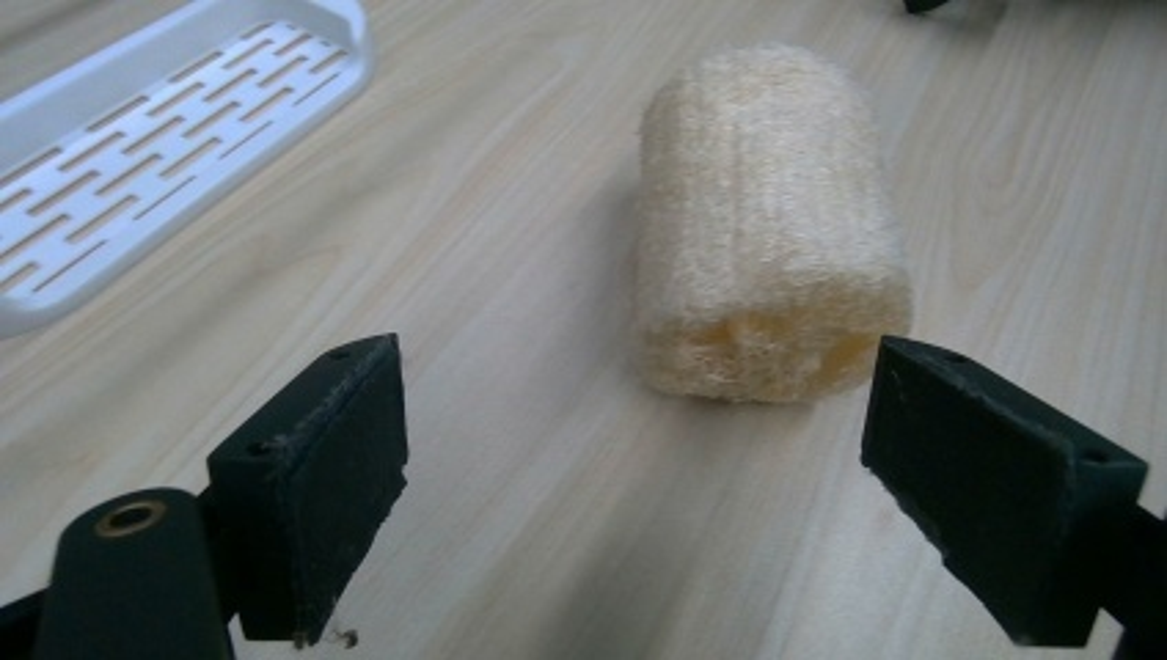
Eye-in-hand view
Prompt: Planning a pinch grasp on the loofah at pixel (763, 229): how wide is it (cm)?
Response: 5.4 cm

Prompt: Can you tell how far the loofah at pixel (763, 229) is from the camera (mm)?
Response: 117 mm

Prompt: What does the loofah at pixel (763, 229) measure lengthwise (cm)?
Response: 8.7 cm

